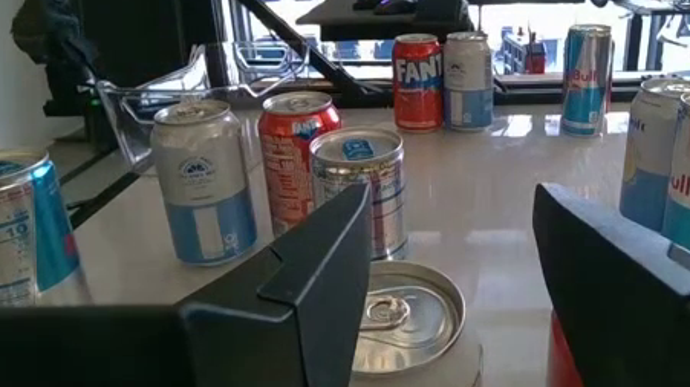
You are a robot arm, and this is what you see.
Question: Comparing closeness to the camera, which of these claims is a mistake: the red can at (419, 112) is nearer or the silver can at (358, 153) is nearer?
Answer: the red can is nearer

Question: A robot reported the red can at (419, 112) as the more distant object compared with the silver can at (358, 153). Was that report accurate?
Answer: yes

